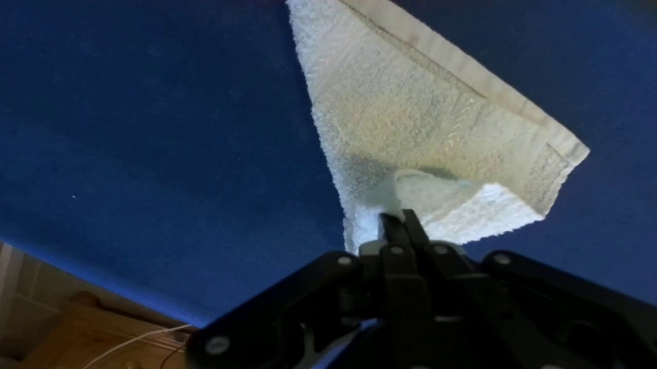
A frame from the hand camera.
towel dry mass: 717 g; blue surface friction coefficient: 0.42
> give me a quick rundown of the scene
A cream-white terry towel lies partly folded on a dark blue surface, with a black gripper reaching in from the bottom and its tip at the fabric. At the lower left, past the edge of the blue surface, there's a wooden item and a thin pale cable.
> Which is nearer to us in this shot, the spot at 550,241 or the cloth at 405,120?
cloth at 405,120
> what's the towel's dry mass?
The towel's dry mass is 717 g.
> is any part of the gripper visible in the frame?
Yes, its dark jaws come in from the bottom edge.
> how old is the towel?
can't tell from a photo
